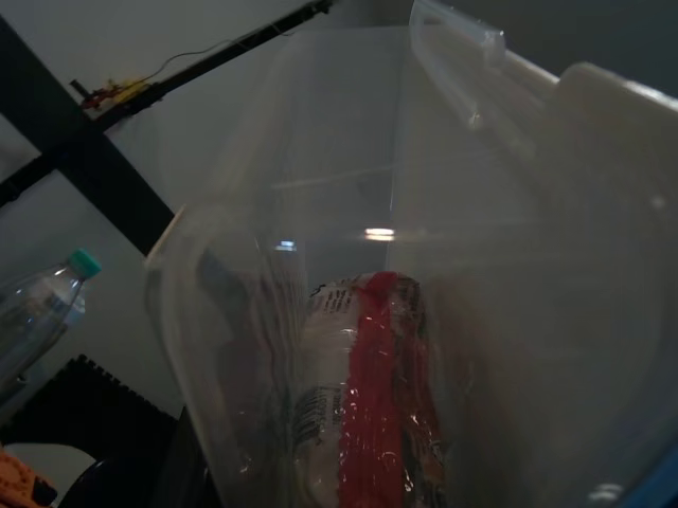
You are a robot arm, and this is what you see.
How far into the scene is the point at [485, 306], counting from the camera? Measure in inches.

6.7

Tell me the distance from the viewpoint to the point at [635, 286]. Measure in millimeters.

116

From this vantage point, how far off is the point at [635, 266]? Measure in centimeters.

11.6

